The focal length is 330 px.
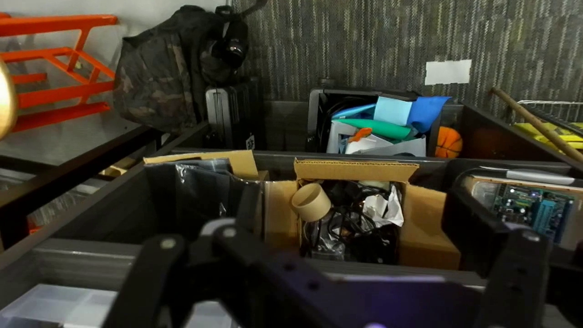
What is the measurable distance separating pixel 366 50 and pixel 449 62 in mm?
308

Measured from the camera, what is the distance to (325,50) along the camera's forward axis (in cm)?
127.4

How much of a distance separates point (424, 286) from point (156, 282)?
7.3cm

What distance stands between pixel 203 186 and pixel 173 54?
0.45 metres

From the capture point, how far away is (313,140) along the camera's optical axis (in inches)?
38.98

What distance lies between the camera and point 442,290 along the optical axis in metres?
0.09

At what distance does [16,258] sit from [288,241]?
0.45m

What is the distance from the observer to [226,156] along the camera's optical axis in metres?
0.71

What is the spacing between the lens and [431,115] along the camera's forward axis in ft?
3.00

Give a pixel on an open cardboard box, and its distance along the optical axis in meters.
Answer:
(350,168), 0.614 meters

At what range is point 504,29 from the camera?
1179 millimetres

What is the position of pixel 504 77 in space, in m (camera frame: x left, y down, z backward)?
(-0.784, -0.319, -1.233)

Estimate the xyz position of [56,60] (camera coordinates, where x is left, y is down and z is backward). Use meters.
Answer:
(0.936, -0.412, -1.328)

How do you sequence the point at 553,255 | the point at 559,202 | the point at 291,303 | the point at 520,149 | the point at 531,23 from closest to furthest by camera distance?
the point at 291,303 → the point at 553,255 → the point at 559,202 → the point at 520,149 → the point at 531,23

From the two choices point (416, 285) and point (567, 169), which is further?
point (567, 169)

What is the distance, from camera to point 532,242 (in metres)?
0.11

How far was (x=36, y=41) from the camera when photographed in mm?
1340

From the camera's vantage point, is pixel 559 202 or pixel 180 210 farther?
pixel 180 210
